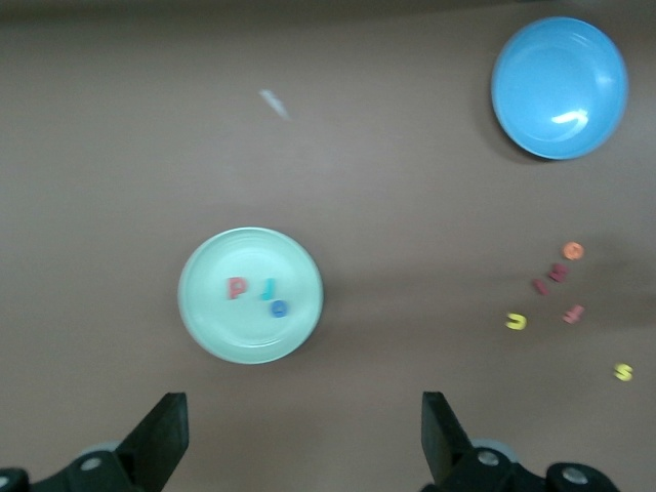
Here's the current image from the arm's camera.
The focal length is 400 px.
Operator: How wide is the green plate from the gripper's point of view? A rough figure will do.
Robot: Around 8 inches
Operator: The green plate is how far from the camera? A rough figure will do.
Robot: Around 23 inches
